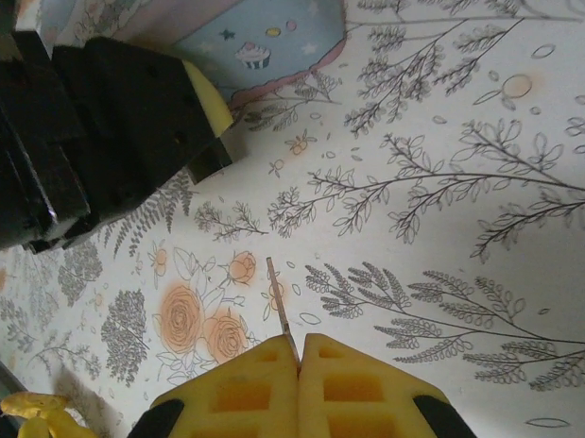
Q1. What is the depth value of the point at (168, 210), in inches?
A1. 10 in from the camera.

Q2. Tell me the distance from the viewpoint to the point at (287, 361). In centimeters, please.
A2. 8 cm.

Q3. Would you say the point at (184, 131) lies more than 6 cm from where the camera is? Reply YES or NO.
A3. YES

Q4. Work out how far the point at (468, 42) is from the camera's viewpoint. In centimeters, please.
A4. Looks like 14 cm.

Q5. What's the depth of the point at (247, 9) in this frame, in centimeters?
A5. Around 14 cm.

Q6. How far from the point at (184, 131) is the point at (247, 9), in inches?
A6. Approximately 2 in.

